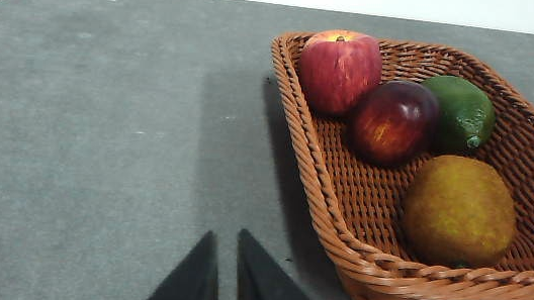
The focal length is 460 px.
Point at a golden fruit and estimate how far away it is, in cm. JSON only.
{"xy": [459, 210], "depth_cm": 24.9}
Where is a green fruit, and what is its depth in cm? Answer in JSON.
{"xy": [459, 110], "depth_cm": 34.3}
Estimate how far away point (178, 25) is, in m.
0.58
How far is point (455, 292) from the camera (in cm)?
19.5
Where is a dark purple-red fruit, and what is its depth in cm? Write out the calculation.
Location: (391, 121)
Edges: (393, 81), (393, 166)
Apparent size = 166 - 81 = 85 px
Real size ≈ 6.2 cm
Distance = focal length * real size / apparent size = 460 * 6.2 / 85 = 33.6 cm
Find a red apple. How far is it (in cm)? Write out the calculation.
Location: (340, 68)
Edges: (340, 29), (340, 115)
Apparent size = 115 - 29 = 86 px
Real size ≈ 7.3 cm
Distance = focal length * real size / apparent size = 460 * 7.3 / 86 = 39.0 cm
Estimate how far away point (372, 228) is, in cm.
29.1
